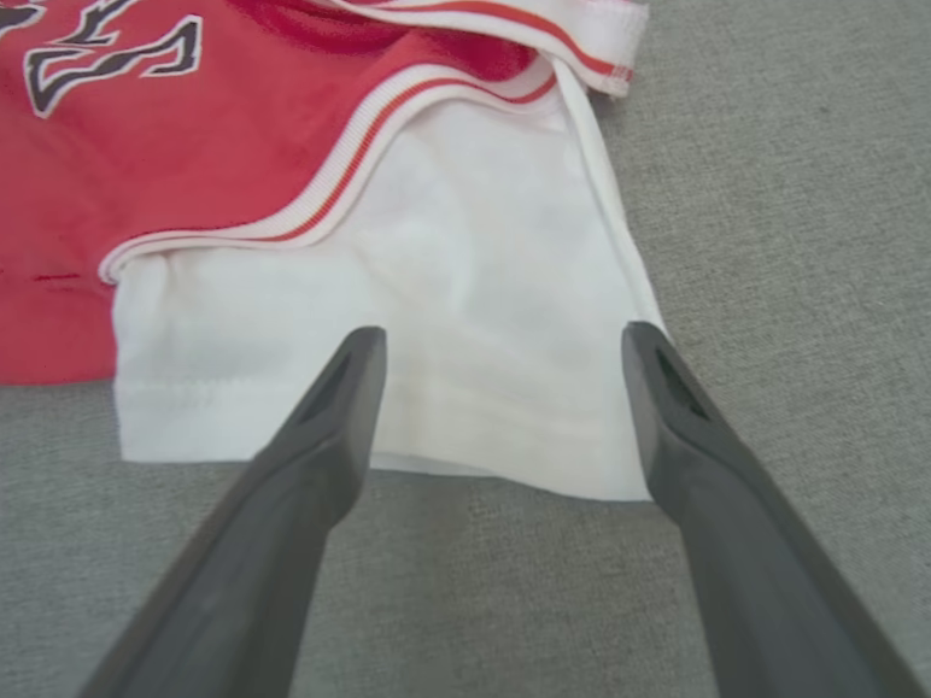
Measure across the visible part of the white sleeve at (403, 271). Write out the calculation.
Real size ≈ 11.6 cm
Edge pixels: (151, 254), (651, 288)
Apparent size = √((651 − 151)² + (288 − 254)²) = 501 px
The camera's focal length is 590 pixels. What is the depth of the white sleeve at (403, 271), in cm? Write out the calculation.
Depth = focal length × real size / apparent size = 590 × 11.6 / 501 = 13.7 cm
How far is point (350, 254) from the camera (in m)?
0.149
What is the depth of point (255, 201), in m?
0.164
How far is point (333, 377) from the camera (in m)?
0.094
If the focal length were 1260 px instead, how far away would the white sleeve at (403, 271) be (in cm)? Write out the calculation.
Depth = focal length × real size / apparent size = 1260 × 11.6 / 501 = 29.2 cm
